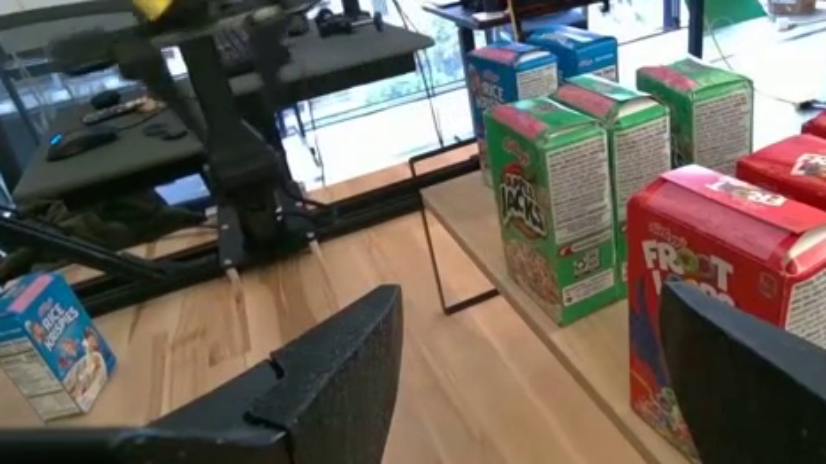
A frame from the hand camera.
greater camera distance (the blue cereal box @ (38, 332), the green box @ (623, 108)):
The blue cereal box
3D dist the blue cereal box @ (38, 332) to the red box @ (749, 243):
59.9cm
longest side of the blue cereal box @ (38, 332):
13.3cm
